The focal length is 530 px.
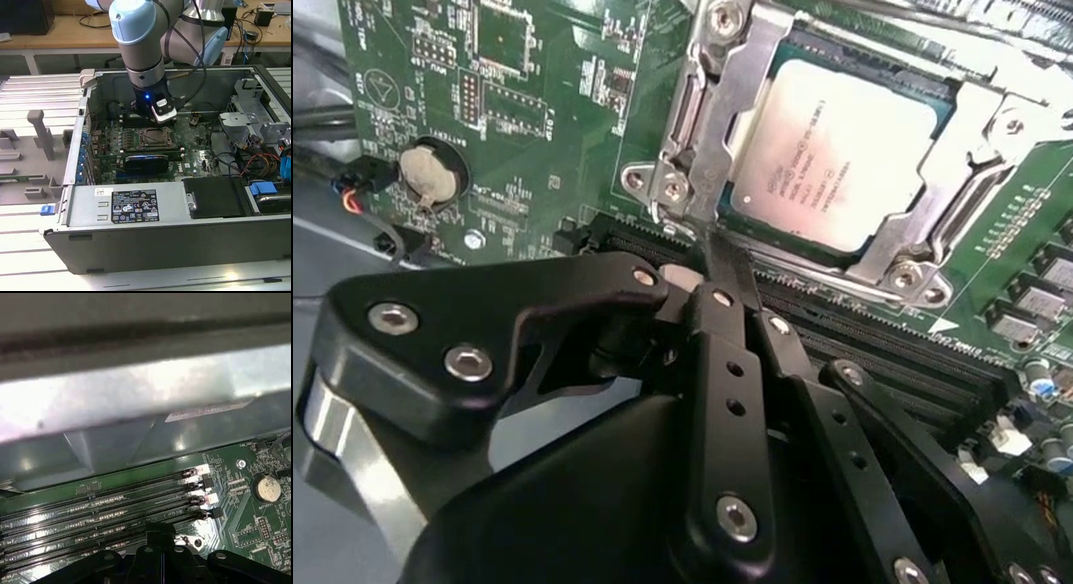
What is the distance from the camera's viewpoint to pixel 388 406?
0.223 ft

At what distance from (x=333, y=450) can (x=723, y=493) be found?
5.5cm

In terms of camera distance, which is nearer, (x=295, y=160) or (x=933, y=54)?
(x=933, y=54)

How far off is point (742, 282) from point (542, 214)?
7.5 cm

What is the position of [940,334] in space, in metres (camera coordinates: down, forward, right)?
(0.014, 0.164, 0.081)

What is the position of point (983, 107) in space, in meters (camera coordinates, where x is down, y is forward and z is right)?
(-0.042, 0.116, 0.068)

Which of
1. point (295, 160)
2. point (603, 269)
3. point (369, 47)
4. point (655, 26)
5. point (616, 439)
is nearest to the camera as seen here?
point (616, 439)

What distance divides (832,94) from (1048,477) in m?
0.162

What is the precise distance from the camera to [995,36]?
0.112 m

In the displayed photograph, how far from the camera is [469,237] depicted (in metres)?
0.188

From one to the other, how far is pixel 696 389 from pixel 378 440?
0.046 metres

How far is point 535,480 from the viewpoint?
65 mm

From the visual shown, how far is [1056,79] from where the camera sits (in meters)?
0.114

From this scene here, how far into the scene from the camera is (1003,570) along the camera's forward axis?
7.9 cm

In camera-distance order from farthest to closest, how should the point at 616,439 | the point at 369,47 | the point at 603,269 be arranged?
the point at 369,47, the point at 603,269, the point at 616,439

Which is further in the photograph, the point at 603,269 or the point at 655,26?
the point at 655,26

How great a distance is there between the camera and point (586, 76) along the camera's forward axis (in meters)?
0.142

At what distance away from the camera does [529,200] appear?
17.3 cm

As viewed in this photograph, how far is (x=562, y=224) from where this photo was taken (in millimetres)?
175

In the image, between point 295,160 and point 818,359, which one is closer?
point 818,359

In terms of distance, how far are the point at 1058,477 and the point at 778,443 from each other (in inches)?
6.08

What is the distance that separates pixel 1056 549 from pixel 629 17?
0.214m

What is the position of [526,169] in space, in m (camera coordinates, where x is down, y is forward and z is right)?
(-0.039, 0.166, -0.050)
